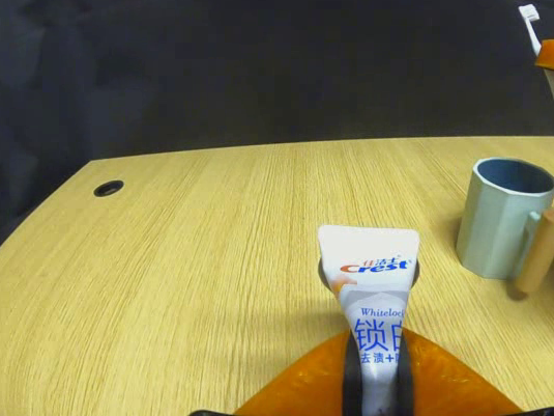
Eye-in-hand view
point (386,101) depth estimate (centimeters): 64
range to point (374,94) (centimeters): 63
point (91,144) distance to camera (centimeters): 77
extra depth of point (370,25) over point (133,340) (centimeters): 19
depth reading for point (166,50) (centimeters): 60
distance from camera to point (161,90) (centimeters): 66
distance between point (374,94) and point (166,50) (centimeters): 46
